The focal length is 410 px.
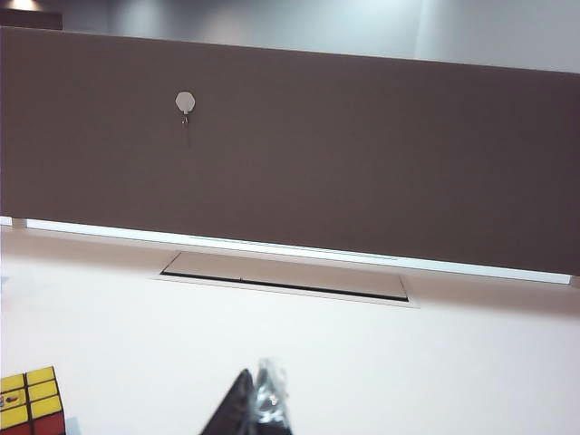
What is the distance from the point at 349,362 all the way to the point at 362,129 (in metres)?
0.365

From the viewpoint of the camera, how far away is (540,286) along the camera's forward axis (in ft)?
2.285

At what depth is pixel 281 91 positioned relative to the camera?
0.649 metres

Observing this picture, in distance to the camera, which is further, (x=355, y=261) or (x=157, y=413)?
(x=355, y=261)

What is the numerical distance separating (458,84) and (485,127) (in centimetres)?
7.9

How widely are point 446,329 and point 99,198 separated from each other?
0.597m

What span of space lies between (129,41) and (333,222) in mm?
434

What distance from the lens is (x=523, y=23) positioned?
912 millimetres

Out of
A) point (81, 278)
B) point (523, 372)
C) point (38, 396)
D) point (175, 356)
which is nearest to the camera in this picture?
point (38, 396)

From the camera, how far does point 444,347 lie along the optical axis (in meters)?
0.494

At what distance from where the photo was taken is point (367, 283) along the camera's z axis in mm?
648

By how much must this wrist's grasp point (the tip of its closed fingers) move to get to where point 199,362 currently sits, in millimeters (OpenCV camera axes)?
(-90, 114, 331)

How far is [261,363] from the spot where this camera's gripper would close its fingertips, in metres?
0.358

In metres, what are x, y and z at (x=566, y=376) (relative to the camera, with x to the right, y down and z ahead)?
(0.301, 0.178, 0.457)

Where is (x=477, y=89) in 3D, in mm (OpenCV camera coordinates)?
(275, -192, 626)

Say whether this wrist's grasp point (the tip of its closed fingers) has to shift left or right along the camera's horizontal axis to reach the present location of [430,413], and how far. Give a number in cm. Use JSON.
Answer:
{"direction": "right", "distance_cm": 13.3}

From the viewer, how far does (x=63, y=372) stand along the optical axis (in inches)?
15.52

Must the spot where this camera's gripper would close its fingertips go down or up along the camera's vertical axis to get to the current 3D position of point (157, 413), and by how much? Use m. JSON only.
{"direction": "down", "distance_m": 0.132}

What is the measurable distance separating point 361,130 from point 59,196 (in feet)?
1.751

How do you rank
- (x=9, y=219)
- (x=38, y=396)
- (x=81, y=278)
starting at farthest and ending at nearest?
(x=9, y=219) > (x=81, y=278) > (x=38, y=396)

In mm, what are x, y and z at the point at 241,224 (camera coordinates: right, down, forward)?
(-94, 14, 719)

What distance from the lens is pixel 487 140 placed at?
2.123 feet

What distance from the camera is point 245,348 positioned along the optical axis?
1.500 ft

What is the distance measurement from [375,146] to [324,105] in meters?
0.104

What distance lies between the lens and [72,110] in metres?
0.681

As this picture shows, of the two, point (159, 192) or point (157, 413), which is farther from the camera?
point (159, 192)

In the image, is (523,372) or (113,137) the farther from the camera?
(113,137)
